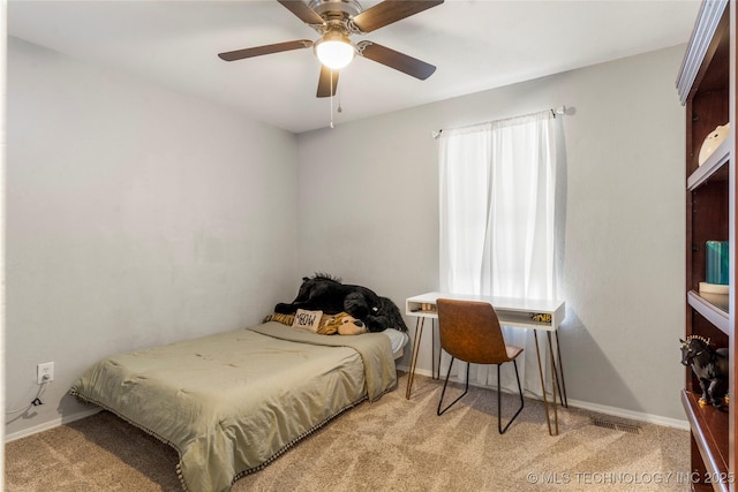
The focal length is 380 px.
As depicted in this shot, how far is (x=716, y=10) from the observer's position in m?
1.01

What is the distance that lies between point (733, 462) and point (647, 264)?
188 centimetres

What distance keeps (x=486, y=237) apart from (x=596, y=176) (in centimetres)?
85

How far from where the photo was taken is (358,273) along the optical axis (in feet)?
12.2

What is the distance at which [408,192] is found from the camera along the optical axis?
3408 millimetres

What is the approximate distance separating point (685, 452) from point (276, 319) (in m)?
3.04

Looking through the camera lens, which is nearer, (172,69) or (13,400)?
(13,400)

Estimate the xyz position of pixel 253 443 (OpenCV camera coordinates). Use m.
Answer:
(-0.56, 0.96, 1.85)

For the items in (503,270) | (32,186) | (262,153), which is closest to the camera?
(32,186)

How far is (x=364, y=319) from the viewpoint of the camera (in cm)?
321

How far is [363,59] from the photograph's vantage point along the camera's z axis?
2.50 metres

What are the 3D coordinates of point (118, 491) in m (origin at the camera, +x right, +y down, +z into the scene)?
(-1.17, 1.15, 1.78)

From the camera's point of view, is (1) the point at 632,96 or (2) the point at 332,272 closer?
(1) the point at 632,96

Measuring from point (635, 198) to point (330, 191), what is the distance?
257 cm

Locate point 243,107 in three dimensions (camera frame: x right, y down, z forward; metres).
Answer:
(-1.11, -1.23, 3.38)

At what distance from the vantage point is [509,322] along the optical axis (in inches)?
97.3

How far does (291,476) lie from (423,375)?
167cm

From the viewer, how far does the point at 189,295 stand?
312 cm

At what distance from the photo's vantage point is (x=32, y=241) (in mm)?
2289

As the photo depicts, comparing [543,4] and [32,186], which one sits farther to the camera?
[32,186]

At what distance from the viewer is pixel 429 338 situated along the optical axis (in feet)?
10.9

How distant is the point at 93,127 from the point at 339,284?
2214mm

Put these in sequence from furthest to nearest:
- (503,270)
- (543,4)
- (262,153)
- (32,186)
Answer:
1. (262,153)
2. (503,270)
3. (32,186)
4. (543,4)
